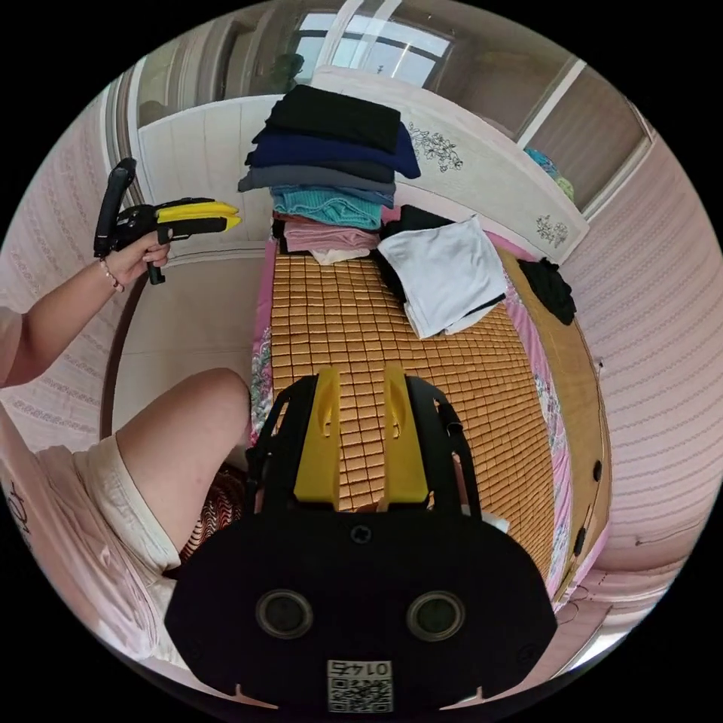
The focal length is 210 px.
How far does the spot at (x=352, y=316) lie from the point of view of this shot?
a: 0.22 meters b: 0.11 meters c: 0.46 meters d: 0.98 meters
c
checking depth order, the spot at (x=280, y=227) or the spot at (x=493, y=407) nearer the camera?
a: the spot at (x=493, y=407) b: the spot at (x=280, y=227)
b
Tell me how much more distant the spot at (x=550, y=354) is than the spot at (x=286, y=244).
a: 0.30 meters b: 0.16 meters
a
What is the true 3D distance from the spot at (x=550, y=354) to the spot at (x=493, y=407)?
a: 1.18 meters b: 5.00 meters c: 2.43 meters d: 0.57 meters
d
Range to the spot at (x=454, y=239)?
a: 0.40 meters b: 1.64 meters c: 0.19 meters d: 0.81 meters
a
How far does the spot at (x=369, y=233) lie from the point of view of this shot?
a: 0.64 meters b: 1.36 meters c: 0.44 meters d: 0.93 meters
c
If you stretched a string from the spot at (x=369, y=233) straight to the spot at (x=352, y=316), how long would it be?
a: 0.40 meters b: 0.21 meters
b
